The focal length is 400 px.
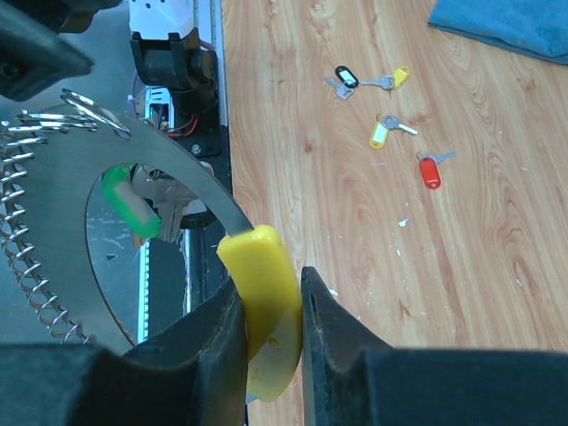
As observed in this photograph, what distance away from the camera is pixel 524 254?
1.658ft

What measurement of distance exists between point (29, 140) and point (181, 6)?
17.50 inches

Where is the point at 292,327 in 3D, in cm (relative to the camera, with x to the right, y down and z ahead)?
(0.2, 2.5, 8.9)

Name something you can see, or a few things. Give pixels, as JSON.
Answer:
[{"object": "green tag", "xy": [132, 201]}]

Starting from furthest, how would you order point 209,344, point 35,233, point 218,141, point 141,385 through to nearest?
1. point 218,141
2. point 35,233
3. point 209,344
4. point 141,385

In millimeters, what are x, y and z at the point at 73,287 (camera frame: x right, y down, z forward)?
(-68, 24, 131)

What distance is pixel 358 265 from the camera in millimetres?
519

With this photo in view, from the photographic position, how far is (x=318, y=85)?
637 mm

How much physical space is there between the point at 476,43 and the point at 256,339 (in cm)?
71.0

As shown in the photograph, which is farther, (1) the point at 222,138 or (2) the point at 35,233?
(1) the point at 222,138

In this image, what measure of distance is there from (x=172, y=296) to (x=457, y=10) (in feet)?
2.045

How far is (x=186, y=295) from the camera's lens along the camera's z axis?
1.708 ft

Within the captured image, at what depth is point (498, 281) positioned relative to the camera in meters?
0.495

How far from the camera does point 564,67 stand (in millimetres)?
612

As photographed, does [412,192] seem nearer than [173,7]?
No

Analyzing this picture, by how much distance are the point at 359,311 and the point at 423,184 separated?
7.87 inches

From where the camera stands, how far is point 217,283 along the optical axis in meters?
0.525

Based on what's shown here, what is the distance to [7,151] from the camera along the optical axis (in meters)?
0.100
